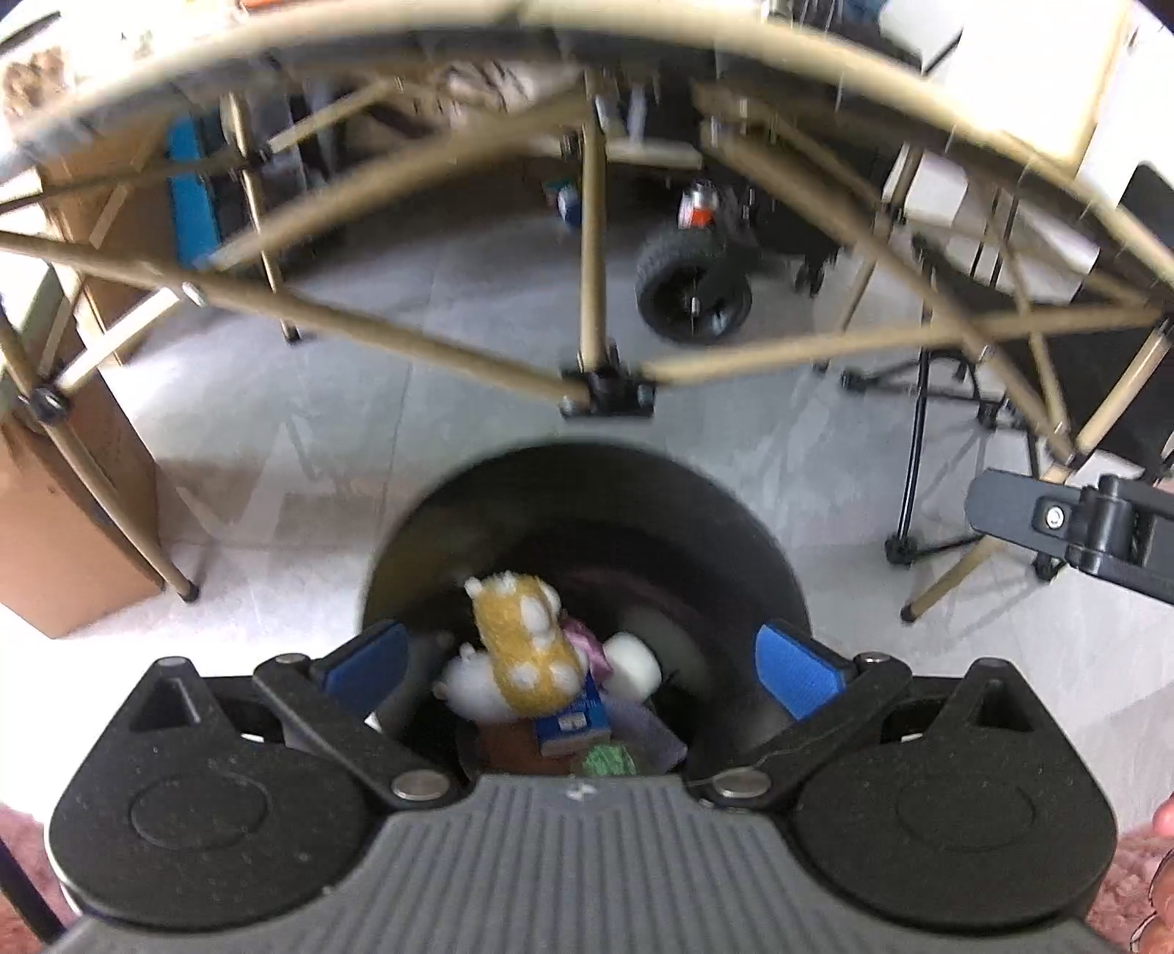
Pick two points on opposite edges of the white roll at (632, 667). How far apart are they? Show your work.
Physical span ≈ 5.9 cm
Endpoints: (630, 633), (634, 701)
Span in the image = √((634 - 630)² + (701 - 633)²) = 68 px
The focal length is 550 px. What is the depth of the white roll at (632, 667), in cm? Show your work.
Distance = focal length · physical span / span in the image = 550 · 5.9 / 68 = 47.7 cm
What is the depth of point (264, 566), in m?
0.525
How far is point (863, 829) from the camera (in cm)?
4.7
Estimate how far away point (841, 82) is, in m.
0.088
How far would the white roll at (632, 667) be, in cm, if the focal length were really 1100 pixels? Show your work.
Distance = focal length · physical span / span in the image = 1100 · 5.9 / 68 = 95.4 cm
